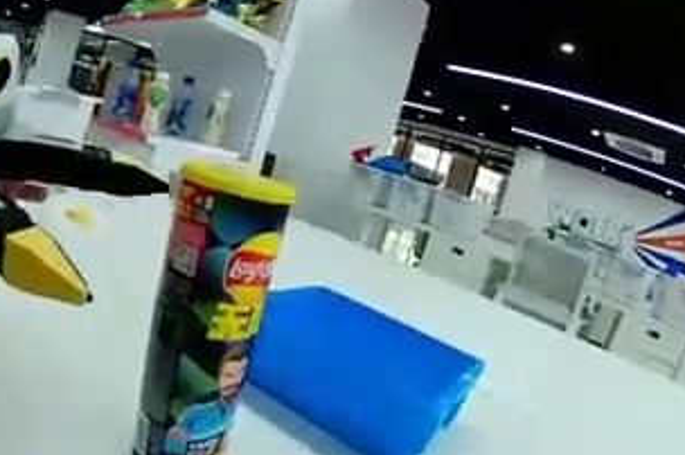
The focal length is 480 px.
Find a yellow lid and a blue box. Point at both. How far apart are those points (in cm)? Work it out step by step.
Yellow lid: pixel (235, 179), depth ~ 24.5 cm
Blue box: pixel (375, 381), depth ~ 37.8 cm
Offset in the image plane ~ 17.1 cm
Depth offset = 37.8 - 24.5 = 13.3 cm
Total distance = sqrt(offset in the image plane**2 + depth offset**2) = sqrt(17.1**2 + 13.3**2) = 21.7 cm
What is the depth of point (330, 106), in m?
3.177
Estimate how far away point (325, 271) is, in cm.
99.4
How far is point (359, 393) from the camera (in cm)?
38.8
